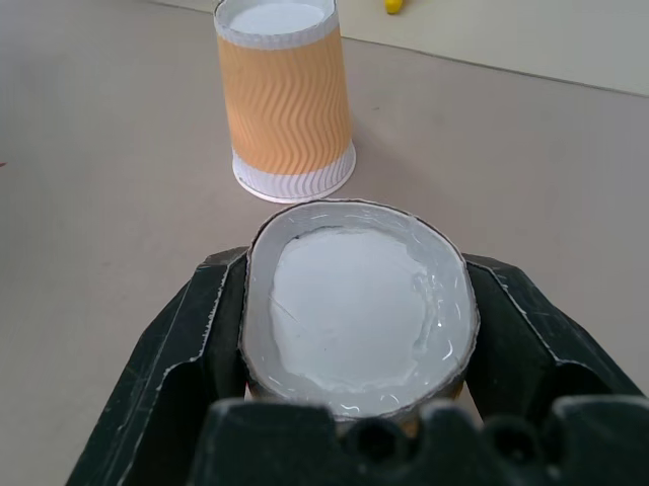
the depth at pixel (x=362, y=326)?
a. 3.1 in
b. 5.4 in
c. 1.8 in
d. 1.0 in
a. 3.1 in
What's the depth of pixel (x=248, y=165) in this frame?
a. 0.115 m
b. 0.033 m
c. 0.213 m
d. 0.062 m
c. 0.213 m
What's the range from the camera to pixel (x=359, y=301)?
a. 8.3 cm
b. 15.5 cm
a. 8.3 cm
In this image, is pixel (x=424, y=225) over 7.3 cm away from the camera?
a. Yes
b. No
a. Yes
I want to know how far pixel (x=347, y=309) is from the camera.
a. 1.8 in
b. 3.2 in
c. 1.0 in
b. 3.2 in
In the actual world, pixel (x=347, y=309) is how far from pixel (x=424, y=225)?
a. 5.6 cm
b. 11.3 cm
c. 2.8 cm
c. 2.8 cm
